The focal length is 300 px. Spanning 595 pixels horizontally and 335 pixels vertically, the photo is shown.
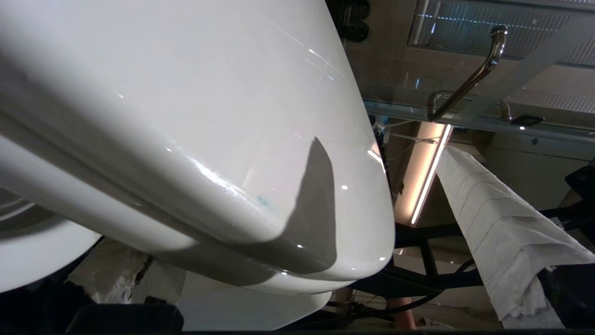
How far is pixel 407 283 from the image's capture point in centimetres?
38.8

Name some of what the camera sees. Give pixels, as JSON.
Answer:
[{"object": "lid", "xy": [208, 116]}]
